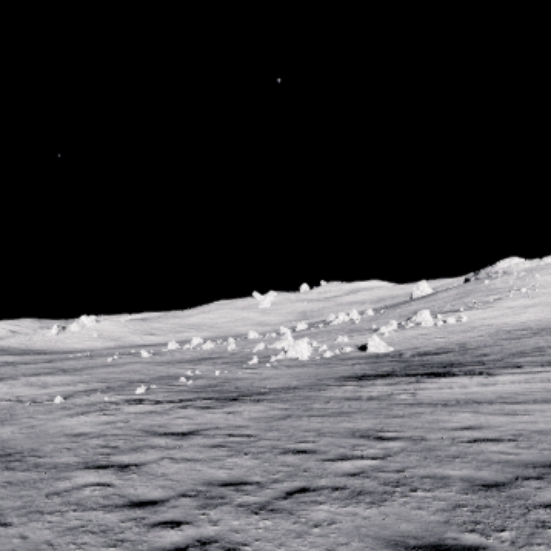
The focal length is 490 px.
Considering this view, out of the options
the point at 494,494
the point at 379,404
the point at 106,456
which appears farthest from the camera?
the point at 379,404

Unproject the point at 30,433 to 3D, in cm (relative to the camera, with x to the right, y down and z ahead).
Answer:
(-864, 560, 1613)

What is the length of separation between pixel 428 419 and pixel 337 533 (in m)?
7.53

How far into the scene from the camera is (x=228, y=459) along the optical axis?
1099 centimetres

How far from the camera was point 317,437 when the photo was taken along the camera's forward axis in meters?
12.5

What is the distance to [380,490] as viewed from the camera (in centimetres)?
855

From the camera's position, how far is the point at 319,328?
64.4m

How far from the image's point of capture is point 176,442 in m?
12.9

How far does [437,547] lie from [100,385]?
25285mm

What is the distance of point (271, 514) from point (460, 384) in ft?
44.9

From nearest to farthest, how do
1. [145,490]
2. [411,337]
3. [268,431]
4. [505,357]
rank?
[145,490], [268,431], [505,357], [411,337]

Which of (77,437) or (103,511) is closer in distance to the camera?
(103,511)

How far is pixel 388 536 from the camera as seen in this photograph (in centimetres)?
681

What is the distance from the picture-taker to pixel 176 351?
53.5m

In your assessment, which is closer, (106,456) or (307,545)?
(307,545)

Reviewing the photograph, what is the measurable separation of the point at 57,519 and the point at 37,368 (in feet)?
130

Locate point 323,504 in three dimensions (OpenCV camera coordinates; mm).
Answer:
(713, 3691, 8053)

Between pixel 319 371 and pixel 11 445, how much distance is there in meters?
16.6

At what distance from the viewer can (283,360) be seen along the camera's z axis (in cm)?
3556

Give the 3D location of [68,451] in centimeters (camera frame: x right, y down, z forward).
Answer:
(-574, 492, 1284)

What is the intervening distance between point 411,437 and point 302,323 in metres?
61.1

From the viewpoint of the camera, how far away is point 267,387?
22.6 metres

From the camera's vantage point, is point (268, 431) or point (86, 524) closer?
point (86, 524)
